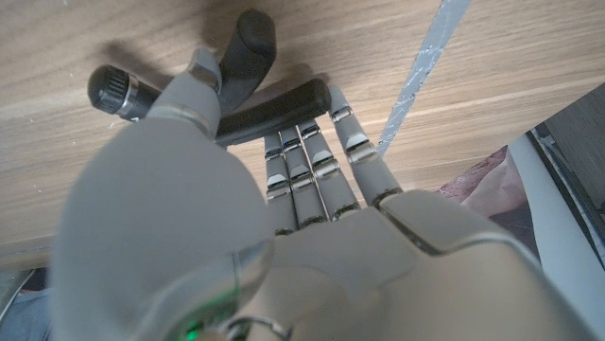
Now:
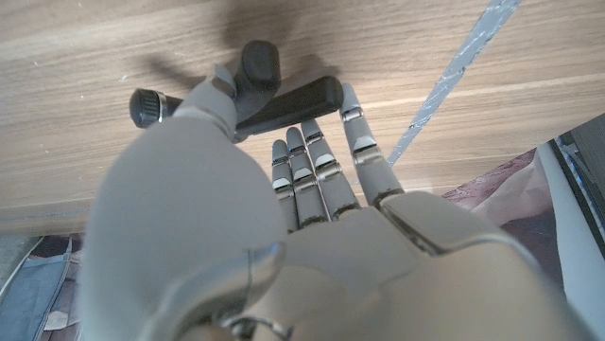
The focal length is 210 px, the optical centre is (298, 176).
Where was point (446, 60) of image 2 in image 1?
[397, 90]
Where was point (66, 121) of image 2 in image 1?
[59, 164]
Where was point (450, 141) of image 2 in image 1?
[419, 151]
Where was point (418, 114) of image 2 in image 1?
[383, 132]
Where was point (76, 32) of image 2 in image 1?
[67, 94]
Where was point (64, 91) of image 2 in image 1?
[57, 139]
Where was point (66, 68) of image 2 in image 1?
[59, 122]
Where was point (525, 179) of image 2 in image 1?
[500, 176]
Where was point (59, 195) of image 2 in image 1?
[51, 229]
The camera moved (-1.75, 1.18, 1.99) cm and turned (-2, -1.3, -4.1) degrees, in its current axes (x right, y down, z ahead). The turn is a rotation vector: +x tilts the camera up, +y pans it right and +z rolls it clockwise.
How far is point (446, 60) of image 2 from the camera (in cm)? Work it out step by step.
Same point in image 1: (397, 90)
Lens distortion: small, but non-square pixels can throw off triangulation
Depth ≈ 16.2 cm
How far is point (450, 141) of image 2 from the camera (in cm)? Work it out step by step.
Same point in image 1: (419, 151)
Lens distortion: small
With the camera's turn undone = (419, 151) rotated by (2, 1.3, 4.1) degrees = (428, 152)
Shift in x = 428 - 450 = -22 px
Pixels from centre = 428 - 298 = 130 px
Depth = (focal length · move right - pixels from centre · move ahead) / shift = (210 · (-1.75) - 130 · 1.99) / (-22) = (-367.5 - 258.7) / (-22) = -626.2 / (-22) = 28.5 cm
